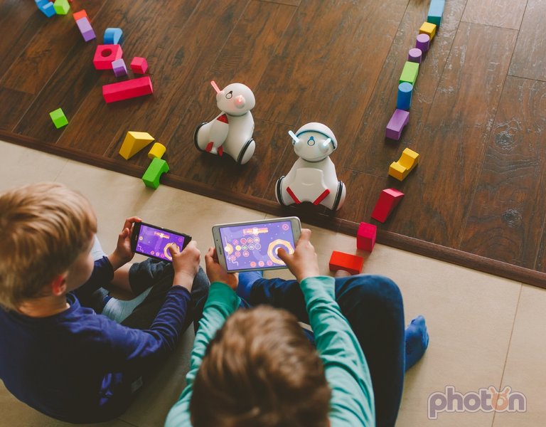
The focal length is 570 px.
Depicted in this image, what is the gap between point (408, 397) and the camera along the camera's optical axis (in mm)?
1253

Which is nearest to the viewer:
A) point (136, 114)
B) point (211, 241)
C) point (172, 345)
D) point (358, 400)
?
point (358, 400)

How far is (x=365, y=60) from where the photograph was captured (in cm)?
177

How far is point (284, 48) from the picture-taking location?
72.1 inches

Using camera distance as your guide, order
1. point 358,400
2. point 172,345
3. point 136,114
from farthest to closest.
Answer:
1. point 136,114
2. point 172,345
3. point 358,400

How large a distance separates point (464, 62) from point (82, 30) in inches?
49.8

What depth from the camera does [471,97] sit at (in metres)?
1.65

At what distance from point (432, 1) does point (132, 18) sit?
40.2 inches

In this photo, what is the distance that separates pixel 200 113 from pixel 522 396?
1.17m

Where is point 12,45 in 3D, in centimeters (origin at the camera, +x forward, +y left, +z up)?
(201, 92, 59)

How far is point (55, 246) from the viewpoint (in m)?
0.89

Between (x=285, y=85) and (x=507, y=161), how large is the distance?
688mm

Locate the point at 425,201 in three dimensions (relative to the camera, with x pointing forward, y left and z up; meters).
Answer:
(1.51, -0.41, 0.03)

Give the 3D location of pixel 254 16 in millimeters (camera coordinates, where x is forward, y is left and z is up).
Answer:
(1912, 61, 665)

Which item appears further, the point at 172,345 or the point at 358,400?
the point at 172,345

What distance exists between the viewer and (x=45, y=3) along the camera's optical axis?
204 cm

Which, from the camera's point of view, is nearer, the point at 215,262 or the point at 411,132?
the point at 215,262

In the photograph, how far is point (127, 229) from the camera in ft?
4.33

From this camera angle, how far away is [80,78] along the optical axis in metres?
1.89

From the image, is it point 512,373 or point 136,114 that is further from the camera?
point 136,114

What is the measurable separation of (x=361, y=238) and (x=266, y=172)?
0.36 m

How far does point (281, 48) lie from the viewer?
1832 mm

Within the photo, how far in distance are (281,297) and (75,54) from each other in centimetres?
127
